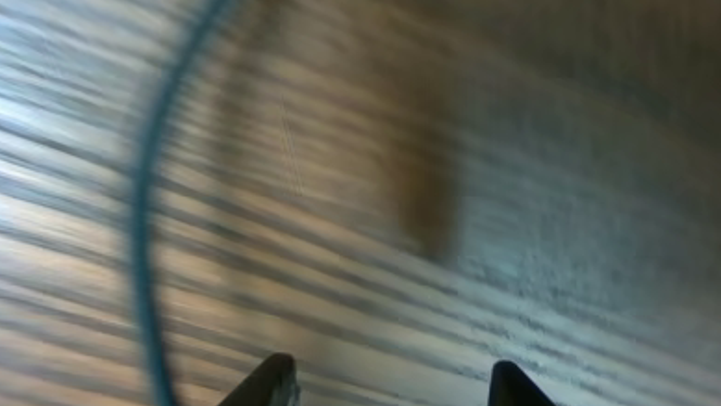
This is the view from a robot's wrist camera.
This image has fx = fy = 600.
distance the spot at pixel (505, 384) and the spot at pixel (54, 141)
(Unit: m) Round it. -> 0.07
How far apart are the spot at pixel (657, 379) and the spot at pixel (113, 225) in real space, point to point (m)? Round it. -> 0.11
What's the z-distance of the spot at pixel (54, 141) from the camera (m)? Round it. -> 0.09
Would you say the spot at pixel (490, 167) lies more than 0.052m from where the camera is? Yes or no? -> Yes
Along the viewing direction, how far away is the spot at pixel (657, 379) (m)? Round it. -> 0.13
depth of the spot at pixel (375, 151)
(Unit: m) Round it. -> 0.09
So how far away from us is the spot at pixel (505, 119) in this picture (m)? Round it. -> 0.09
